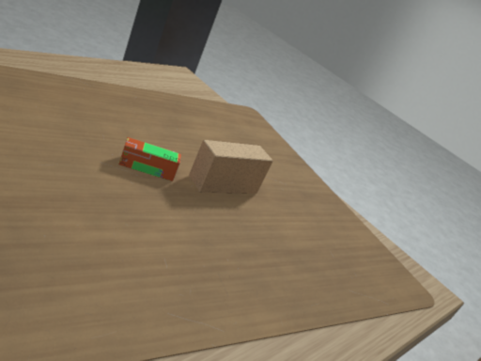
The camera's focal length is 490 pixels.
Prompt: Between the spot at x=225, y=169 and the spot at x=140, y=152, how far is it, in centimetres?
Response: 9

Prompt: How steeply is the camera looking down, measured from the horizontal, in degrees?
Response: 27

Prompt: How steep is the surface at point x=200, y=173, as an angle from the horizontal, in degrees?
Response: 90

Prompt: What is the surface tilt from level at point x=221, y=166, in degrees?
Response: 90

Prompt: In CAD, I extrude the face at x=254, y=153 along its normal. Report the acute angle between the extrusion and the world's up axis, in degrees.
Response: 1

